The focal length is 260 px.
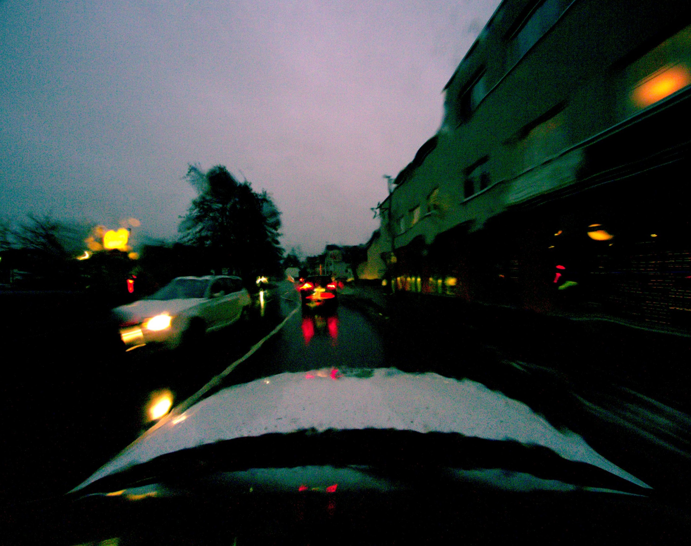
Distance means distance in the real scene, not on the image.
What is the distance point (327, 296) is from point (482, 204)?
774 centimetres

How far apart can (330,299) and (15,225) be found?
65.4 feet

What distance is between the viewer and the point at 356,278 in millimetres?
46410

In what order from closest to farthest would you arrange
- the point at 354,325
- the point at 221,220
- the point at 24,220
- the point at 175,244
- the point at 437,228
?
the point at 354,325 → the point at 437,228 → the point at 24,220 → the point at 175,244 → the point at 221,220

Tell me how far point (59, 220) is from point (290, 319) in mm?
18524

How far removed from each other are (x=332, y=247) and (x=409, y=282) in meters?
33.7

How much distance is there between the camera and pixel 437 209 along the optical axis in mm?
14003

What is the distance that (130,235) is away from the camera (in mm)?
22508

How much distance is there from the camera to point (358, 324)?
780 centimetres

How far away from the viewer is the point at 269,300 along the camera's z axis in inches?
694

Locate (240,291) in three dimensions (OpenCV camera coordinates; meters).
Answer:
(-3.40, 0.61, 8.02)

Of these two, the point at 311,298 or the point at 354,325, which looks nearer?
the point at 354,325

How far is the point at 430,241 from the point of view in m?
14.5

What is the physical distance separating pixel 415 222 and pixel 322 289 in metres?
8.77

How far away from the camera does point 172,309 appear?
5003 millimetres

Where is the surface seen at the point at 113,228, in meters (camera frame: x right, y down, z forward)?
(-20.05, -3.60, 21.91)

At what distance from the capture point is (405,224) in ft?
62.1

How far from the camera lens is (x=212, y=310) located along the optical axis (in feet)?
20.0

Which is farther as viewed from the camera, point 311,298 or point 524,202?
point 311,298

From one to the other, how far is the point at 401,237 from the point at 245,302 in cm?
1405

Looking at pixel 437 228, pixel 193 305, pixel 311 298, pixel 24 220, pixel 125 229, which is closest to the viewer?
pixel 193 305

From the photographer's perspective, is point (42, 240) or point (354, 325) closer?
point (354, 325)

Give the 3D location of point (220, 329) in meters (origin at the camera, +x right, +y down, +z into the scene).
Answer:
(-3.21, 1.41, 6.40)
